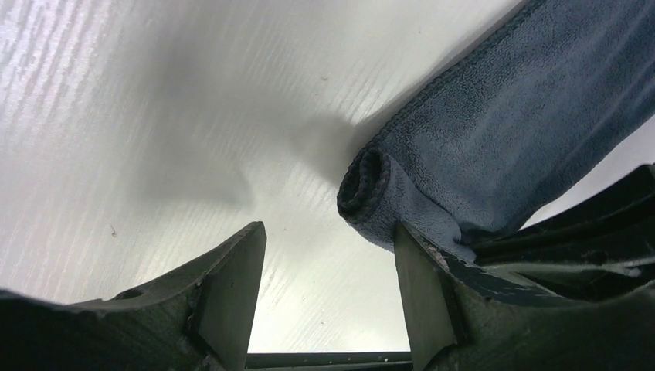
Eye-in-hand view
Question: Does the extended centerline of the gripper come within 1.5 inches of the small roll at 361,182? Return a boolean.
Answer: true

Question: Check the distance from my fingertips to the cloth at 510,139. Roughly is fine. Don't use digits.
Answer: five inches

